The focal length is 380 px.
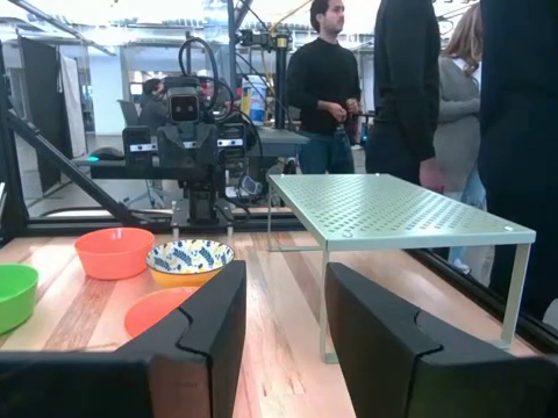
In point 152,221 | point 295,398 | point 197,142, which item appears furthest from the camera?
point 152,221

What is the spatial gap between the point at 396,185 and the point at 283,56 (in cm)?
148.2

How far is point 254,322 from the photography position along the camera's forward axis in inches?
17.93

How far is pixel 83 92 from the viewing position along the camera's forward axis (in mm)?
3438

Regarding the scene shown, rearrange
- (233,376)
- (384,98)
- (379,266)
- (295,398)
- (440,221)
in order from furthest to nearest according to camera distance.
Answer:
1. (384,98)
2. (379,266)
3. (440,221)
4. (295,398)
5. (233,376)

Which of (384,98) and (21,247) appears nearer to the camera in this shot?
(21,247)

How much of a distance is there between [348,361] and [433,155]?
138.8 cm

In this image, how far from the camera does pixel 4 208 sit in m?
0.661

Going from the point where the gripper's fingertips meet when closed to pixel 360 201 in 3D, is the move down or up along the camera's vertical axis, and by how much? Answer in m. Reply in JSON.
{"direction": "up", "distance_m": 0.029}

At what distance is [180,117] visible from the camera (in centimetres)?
56.8

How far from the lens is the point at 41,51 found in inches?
126.06

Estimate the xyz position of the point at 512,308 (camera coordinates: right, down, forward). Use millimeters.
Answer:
(244, 105, 408)

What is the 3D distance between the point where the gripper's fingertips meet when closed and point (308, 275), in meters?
0.483

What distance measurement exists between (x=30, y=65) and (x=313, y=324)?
3.701m

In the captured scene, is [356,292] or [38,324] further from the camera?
[38,324]

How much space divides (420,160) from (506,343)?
101.2 cm

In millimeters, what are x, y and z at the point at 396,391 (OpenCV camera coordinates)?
(20, 32, 66)

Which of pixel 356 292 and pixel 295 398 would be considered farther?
pixel 295 398

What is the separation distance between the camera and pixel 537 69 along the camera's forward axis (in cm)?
71.7

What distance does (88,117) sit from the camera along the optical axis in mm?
3515

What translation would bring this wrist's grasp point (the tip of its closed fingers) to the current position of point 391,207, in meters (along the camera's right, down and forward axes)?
(0.132, -0.022, 0.359)

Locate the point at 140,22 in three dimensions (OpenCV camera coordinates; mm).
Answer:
(-1235, -1657, 3271)

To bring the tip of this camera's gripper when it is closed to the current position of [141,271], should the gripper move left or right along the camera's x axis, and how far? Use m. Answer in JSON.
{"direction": "left", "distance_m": 0.214}

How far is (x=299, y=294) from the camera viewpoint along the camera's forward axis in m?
0.529

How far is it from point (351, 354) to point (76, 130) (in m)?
3.984

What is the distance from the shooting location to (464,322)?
0.475m

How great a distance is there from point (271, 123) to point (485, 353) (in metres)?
1.886
